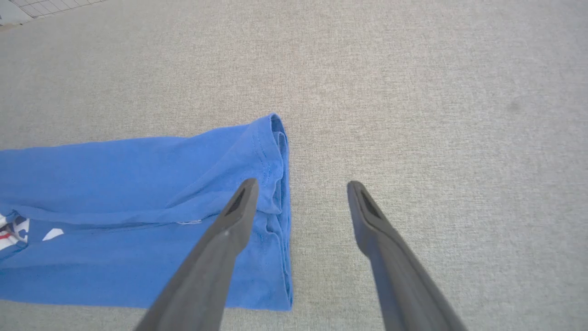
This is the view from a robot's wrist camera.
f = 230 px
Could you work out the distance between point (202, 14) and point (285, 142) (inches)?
around 8.8 inches
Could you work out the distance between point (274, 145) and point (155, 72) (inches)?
around 7.5 inches
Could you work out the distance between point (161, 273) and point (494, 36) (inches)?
around 15.4 inches
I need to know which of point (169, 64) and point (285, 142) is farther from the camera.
point (169, 64)
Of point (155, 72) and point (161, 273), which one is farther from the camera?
point (155, 72)
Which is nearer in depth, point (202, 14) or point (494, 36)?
point (494, 36)
